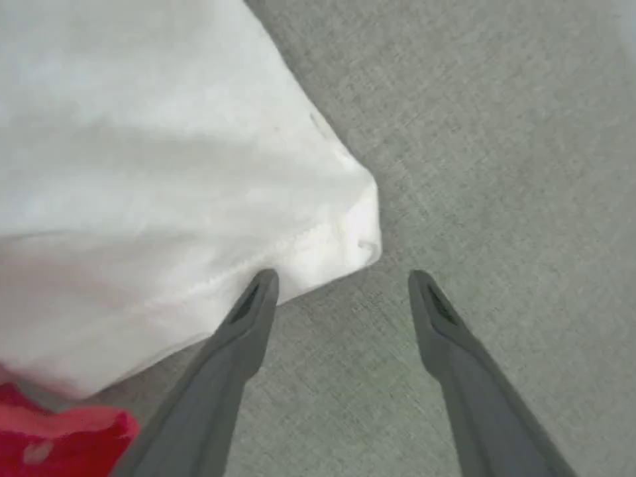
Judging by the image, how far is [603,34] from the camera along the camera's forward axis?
0.407ft

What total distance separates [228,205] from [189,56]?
0.159 feet

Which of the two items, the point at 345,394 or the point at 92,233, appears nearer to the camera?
the point at 92,233

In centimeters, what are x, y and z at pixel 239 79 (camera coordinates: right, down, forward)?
(-2.6, -5.3, 11.0)

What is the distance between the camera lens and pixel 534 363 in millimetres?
155

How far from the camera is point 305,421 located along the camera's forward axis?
13.8cm

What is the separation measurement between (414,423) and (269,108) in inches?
5.76

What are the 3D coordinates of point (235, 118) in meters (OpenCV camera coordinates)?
(-0.027, -0.039, 0.108)

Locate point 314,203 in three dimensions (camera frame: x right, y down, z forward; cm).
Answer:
(-0.1, -1.2, 11.1)

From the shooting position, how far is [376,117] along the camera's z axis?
127 millimetres

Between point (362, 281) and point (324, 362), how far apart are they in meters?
0.04

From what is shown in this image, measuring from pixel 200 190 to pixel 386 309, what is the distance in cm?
8.6

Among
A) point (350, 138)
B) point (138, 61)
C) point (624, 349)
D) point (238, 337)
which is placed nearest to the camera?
point (238, 337)

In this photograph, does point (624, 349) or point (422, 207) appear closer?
point (422, 207)

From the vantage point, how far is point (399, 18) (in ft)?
0.41

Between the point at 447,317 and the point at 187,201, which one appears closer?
the point at 447,317

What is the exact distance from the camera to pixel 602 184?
0.15 m

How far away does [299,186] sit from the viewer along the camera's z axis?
110mm

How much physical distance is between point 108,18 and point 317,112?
0.222 feet

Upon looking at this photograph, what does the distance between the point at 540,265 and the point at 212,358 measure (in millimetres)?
152

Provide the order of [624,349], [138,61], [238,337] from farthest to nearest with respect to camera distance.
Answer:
[624,349], [138,61], [238,337]

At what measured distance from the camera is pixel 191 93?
106 mm

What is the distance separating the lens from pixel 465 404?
0.207 feet
